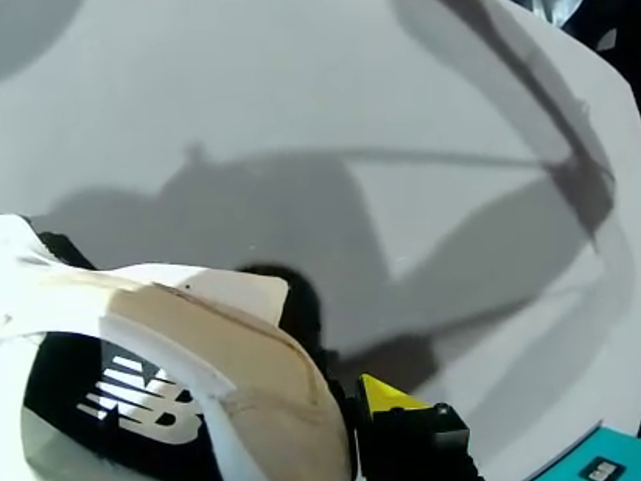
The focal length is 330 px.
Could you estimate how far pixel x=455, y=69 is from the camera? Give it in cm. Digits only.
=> 25.6
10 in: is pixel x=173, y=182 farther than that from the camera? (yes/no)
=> no
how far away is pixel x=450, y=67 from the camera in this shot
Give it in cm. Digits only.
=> 25.4
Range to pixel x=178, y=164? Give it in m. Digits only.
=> 0.194
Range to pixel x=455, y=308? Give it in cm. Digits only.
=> 23.9
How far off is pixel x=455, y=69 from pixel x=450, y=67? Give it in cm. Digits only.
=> 0.5
